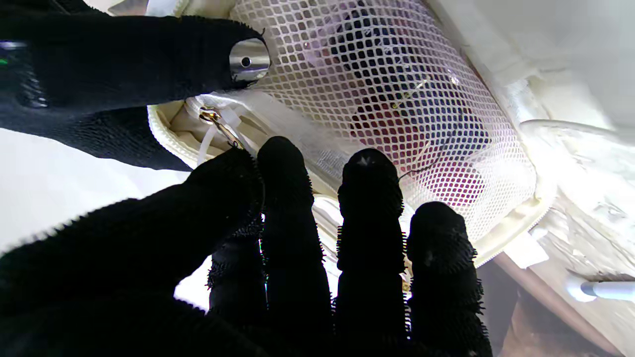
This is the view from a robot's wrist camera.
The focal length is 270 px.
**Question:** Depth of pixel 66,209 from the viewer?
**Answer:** 54.9 cm.

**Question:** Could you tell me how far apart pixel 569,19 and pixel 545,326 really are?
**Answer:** 61.1 cm.

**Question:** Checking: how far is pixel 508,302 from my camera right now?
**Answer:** 49.2 cm.

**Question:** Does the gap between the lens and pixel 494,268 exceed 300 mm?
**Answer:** Yep.

